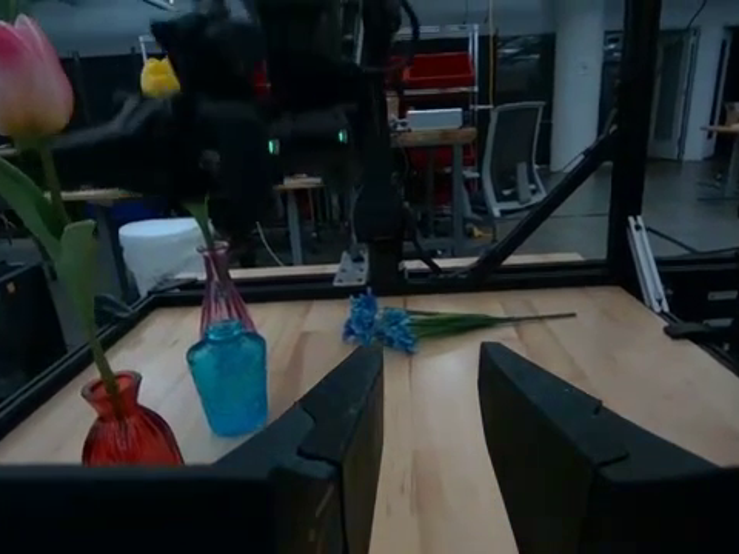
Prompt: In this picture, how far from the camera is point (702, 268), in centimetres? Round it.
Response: 76 centimetres

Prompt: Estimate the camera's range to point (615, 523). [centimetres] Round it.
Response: 5 centimetres

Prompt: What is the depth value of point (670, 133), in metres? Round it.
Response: 5.29 metres

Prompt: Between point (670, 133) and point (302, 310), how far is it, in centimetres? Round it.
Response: 590 centimetres

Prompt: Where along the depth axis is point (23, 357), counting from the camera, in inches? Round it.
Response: 90 inches

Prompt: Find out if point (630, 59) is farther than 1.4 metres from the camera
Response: no

